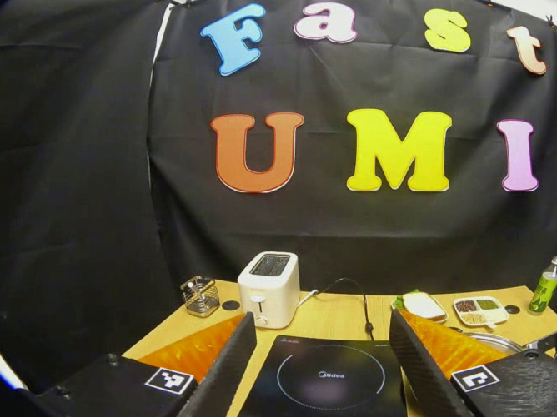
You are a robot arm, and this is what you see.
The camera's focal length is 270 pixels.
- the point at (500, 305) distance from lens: 500 millimeters
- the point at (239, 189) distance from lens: 846 millimeters
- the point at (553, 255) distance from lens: 575 millimeters
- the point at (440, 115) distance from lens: 642 millimeters
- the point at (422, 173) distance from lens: 696 millimeters
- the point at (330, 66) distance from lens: 694 millimeters
